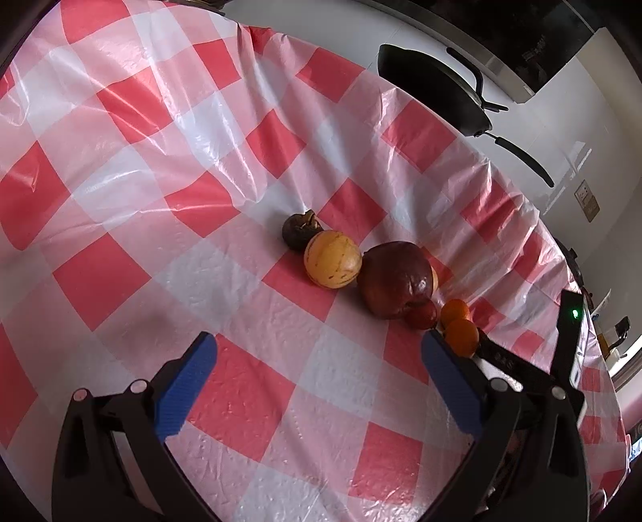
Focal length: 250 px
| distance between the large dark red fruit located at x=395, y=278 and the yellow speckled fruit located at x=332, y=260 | 2 inches |
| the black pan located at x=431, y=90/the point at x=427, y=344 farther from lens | the black pan located at x=431, y=90 |
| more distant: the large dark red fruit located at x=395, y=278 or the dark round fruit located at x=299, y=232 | the dark round fruit |
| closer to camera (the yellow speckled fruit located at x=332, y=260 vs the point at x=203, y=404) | the point at x=203, y=404 |
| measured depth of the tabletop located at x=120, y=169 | 4 inches |
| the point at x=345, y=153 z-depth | 9 inches |
